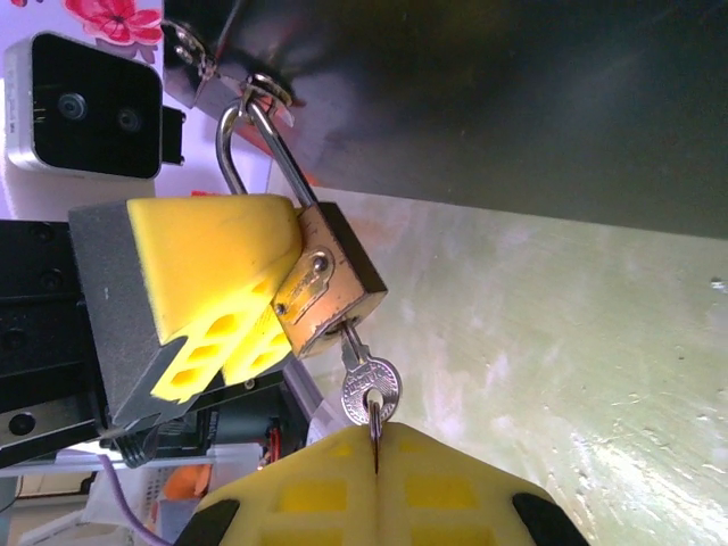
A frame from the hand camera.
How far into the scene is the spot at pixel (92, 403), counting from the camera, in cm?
12.9 cm
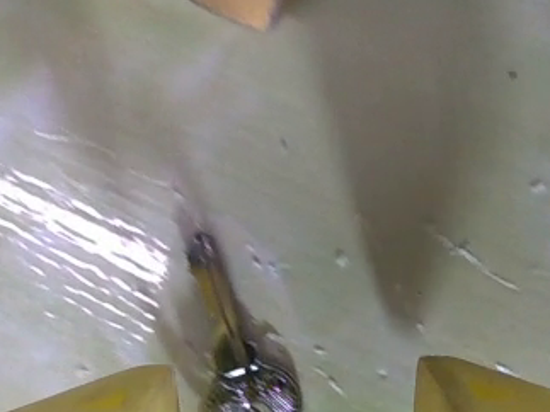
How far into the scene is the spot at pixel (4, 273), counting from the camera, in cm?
11.2 cm
